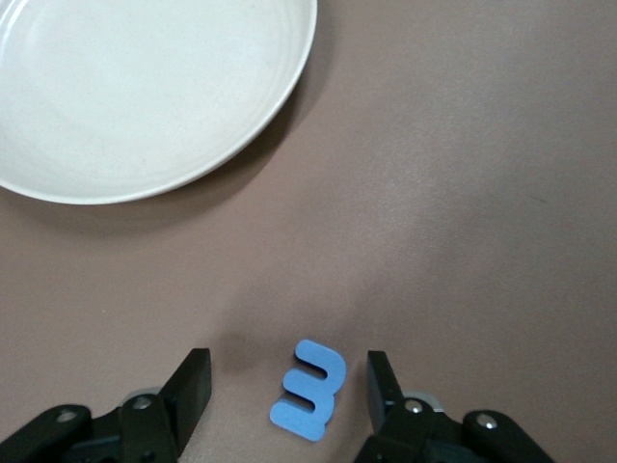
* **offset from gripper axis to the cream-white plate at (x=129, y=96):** left: 3.5 inches, then up: 5.3 inches
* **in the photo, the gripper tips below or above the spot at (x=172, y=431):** above
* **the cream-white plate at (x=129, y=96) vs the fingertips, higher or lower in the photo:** higher
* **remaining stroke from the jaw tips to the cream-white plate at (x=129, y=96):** 1.9 inches
